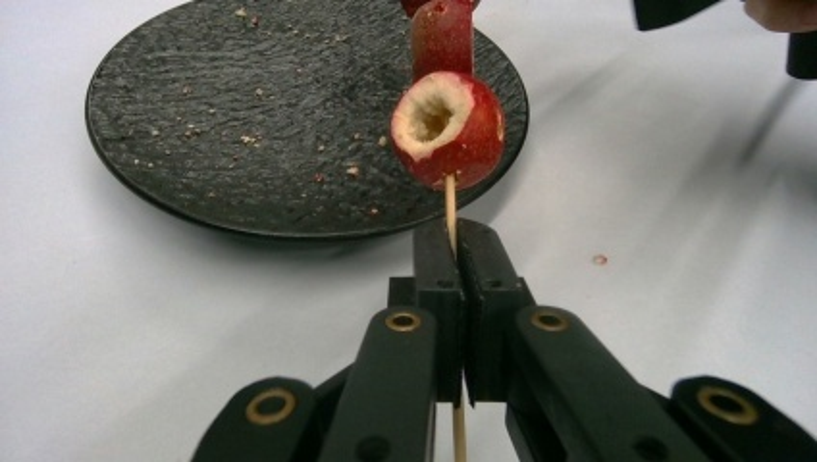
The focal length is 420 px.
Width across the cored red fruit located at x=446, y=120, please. 1.0 inches.
